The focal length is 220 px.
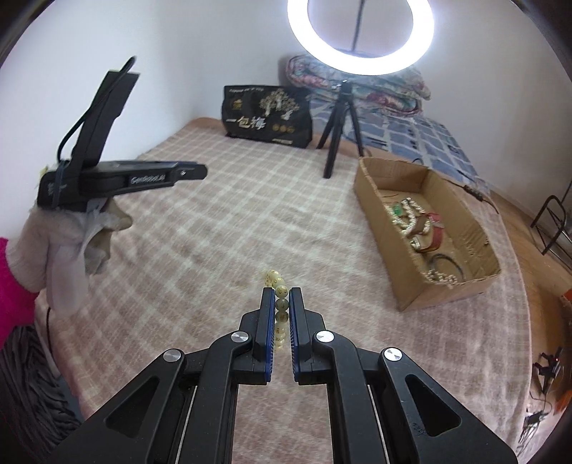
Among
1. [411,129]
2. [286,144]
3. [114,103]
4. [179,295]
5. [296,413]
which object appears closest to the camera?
[114,103]

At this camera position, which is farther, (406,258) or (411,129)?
(411,129)

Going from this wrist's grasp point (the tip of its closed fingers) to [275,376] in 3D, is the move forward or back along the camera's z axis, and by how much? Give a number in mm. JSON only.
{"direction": "forward", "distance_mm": 49}

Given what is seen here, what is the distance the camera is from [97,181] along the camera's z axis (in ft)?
0.353

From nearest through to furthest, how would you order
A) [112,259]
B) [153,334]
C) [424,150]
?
1. [153,334]
2. [112,259]
3. [424,150]

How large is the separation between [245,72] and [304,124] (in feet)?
1.816

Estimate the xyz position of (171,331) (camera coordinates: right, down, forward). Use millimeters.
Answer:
(-120, 102, 203)

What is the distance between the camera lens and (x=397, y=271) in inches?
9.06

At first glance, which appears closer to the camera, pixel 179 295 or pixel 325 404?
pixel 325 404

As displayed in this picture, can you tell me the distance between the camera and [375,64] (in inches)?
10.56

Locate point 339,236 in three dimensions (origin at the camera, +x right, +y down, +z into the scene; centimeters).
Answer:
(8.0, -0.1, 30.0)

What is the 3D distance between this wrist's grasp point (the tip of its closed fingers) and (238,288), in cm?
12.6

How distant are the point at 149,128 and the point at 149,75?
162mm

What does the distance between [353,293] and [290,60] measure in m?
1.145

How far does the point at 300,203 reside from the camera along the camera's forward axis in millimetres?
348

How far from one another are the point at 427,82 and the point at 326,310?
1610mm

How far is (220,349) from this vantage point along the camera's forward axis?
6.6 centimetres

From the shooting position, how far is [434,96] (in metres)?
0.983

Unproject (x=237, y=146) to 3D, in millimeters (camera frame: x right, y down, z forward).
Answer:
(-108, -224, 500)

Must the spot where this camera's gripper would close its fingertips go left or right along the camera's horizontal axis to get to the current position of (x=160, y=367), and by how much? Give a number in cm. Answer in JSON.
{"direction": "left", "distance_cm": 3.9}

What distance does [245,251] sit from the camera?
27.9 centimetres

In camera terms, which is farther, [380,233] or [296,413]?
[380,233]

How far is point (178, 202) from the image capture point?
34.6 cm

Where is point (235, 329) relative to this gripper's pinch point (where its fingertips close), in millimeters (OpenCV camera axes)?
(-49, 58, 80)

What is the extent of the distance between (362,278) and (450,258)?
0.508 ft

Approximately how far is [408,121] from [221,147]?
3.160 ft

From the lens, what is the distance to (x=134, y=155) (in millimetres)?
477
